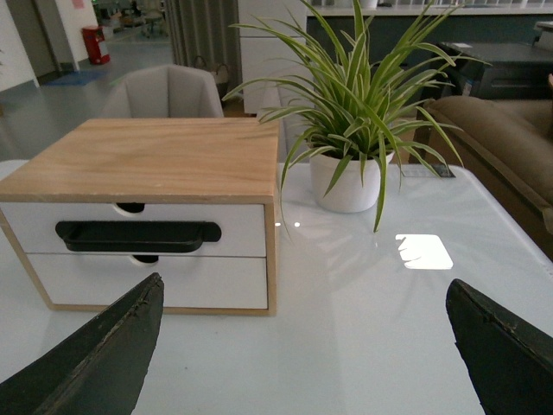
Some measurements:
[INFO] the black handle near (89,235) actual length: 18.9 cm.
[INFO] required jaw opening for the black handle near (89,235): 3.8 cm.
